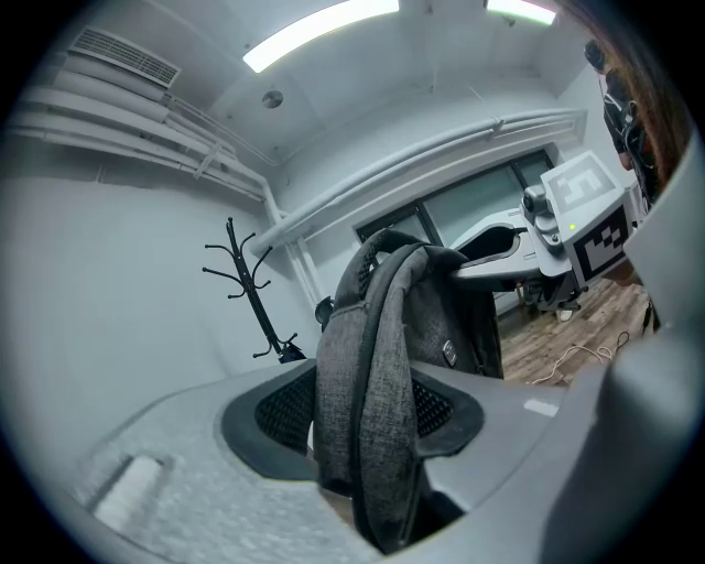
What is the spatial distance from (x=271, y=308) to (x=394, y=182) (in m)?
2.224

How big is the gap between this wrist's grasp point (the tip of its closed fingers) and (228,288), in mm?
1781

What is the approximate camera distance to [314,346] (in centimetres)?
226.7

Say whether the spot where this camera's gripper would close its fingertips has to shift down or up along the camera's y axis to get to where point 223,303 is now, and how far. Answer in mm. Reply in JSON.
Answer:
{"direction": "down", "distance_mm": 167}

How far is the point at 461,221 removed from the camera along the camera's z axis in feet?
6.756

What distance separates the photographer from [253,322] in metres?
1.535

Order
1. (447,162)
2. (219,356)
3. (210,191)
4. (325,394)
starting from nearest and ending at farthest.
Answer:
(325,394), (219,356), (210,191), (447,162)

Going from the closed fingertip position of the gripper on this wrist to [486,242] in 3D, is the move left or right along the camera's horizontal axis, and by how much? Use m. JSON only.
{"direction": "right", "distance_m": 0.155}

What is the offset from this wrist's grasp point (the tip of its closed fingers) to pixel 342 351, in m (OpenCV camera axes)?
(-0.014, -0.009, -0.013)

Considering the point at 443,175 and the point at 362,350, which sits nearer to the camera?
the point at 362,350

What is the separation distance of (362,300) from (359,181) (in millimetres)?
1704

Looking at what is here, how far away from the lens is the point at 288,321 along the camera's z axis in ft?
6.654

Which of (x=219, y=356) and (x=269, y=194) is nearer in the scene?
(x=219, y=356)

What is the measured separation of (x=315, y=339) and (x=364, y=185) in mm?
2154

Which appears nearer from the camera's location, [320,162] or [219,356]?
[219,356]

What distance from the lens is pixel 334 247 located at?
2242 millimetres

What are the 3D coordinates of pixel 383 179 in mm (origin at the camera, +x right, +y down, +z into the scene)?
(337, -1077, 1603)

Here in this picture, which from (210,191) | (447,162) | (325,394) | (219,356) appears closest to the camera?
(325,394)

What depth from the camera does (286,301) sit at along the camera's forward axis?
7.164 feet

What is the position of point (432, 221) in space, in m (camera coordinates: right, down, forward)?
(1.117, -0.805, 2.122)

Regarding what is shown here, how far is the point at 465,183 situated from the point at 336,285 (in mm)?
2443

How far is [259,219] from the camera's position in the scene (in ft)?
7.532

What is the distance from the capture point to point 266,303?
5.926 feet

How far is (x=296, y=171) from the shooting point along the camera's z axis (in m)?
2.073

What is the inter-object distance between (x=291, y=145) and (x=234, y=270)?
2.031m

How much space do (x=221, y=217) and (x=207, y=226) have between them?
0.925ft

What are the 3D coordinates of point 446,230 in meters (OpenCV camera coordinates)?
(1.337, -0.692, 2.123)
